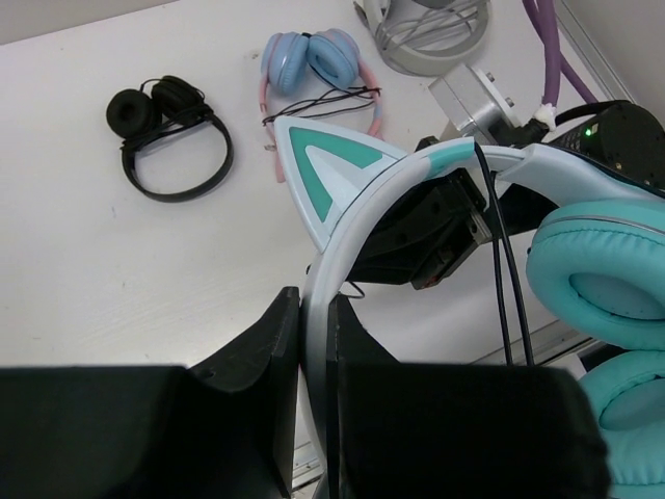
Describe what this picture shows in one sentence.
A dark gripper holds white-and-teal headphones with a cat-ear decoration above a white surface where other headphones lie, with another robotic gripper and a purple cable nearby.
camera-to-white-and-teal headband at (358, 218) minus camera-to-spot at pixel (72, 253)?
-38.7 cm
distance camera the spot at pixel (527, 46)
69.6 cm
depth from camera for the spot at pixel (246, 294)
53.4 cm
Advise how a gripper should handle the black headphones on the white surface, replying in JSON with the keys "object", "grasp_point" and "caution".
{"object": "black headphones", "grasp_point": "the curved headband", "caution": "grip gently and avoid snagging the cable or squeezing the ear cushions"}
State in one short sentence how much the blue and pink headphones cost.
The photo doesn't show what the blue and pink headphones cost, so I can't tell.
